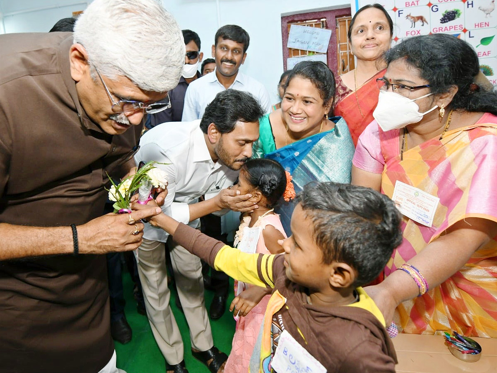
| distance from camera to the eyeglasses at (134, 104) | 37.3 in |
